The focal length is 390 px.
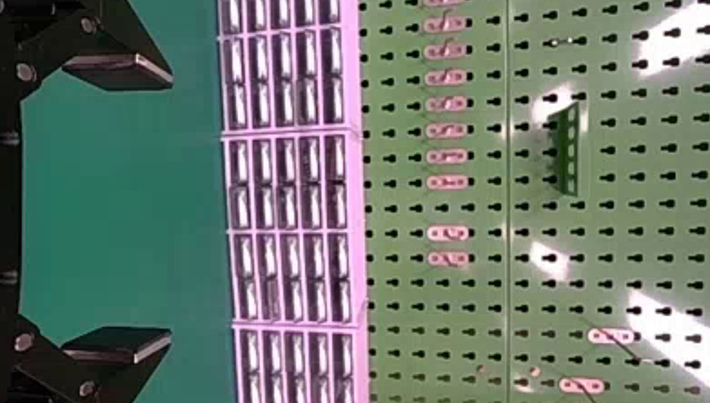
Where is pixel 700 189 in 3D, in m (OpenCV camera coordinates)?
(0.614, -0.021, 0.697)

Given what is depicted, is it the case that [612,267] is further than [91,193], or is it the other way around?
[612,267]

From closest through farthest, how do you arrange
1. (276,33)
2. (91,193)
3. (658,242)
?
(91,193) → (276,33) → (658,242)

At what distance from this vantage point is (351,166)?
0.67 meters

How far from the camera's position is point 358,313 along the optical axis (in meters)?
0.70

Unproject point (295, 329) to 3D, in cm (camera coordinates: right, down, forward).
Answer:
(-10.3, 22.0, 66.7)

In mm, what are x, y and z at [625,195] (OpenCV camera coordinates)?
(496, -11, 718)

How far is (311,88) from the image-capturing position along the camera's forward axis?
640mm

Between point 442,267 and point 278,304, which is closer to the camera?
point 278,304

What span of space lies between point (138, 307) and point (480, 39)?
0.72 meters

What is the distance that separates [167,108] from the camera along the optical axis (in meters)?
0.54

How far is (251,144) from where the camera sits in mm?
664

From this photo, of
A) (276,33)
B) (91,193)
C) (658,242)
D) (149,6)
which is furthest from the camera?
(658,242)

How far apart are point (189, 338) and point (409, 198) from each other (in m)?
0.46

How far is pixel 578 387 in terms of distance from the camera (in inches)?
29.48

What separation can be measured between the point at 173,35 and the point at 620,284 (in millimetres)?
865

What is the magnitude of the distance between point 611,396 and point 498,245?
1.174 feet

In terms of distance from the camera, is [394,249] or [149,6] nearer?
[149,6]

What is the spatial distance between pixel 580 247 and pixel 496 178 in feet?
0.66

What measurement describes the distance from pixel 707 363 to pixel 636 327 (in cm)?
13.3

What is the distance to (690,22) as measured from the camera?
689 mm

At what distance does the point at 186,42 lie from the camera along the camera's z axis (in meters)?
0.58

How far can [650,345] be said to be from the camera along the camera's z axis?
0.72 meters
